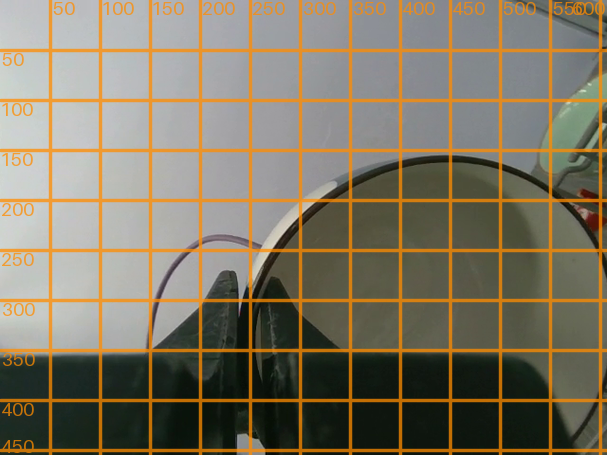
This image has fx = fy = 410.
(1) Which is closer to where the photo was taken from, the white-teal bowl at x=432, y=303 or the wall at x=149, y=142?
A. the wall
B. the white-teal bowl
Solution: B
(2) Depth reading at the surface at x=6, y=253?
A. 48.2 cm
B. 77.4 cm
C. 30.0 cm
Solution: B
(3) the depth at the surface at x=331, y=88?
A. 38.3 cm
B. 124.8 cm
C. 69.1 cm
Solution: C
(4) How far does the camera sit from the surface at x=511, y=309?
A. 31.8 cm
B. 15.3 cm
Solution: B
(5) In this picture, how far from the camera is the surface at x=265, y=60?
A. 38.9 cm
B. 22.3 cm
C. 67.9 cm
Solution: C
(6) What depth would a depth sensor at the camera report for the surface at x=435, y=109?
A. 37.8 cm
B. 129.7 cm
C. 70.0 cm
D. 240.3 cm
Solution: C
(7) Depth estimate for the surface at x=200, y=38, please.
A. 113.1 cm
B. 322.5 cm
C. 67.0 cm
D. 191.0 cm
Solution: C
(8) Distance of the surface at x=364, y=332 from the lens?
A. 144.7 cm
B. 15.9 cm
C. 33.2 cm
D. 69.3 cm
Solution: B
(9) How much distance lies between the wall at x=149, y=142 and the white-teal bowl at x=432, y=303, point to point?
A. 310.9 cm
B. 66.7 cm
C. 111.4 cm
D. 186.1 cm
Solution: B
